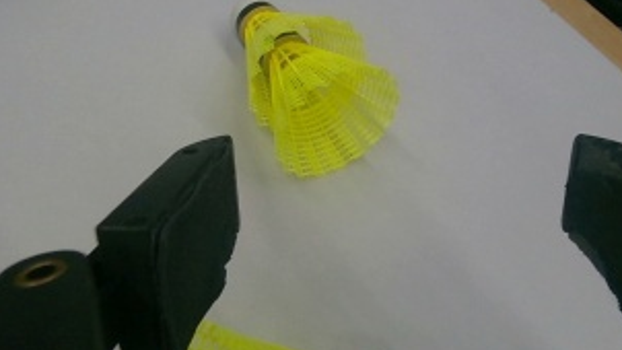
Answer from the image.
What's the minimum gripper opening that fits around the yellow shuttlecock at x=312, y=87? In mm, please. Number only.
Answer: 63
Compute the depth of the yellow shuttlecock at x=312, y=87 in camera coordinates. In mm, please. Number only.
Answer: 219
